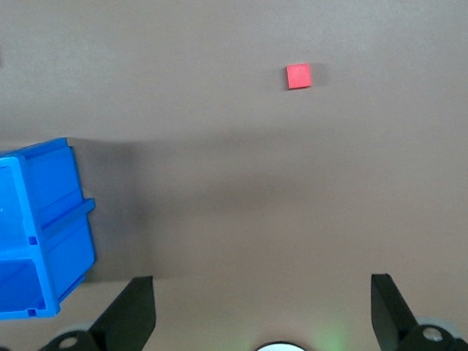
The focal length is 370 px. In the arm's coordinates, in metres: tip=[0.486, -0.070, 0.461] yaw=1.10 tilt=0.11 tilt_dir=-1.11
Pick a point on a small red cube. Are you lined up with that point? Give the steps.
Small red cube: pixel (298, 73)
Where the gripper would land: (296, 126)
Offset right in the picture ≈ 0.005 m
Offset up in the picture ≈ 0.088 m
Picture right, in the arm's axes = (cos(yaw), sin(yaw)) = (cos(1.10), sin(1.10)) = (0.454, 0.891)
Picture up, in the arm's axes = (-sin(yaw), cos(yaw)) = (-0.891, 0.454)
Move = offset right × picture right + offset up × picture up = 0.005 × (0.454, 0.891) + 0.088 × (-0.891, 0.454) = (-0.076, 0.044) m
Target = tip + move = (0.486, -0.070) + (-0.076, 0.044) = (0.410, -0.026) m
Distance to move = √((-0.076)² + 0.044²) = 0.088 m
Lined up (within 0.02 m)? 0.088 ≥ 0.02, so no
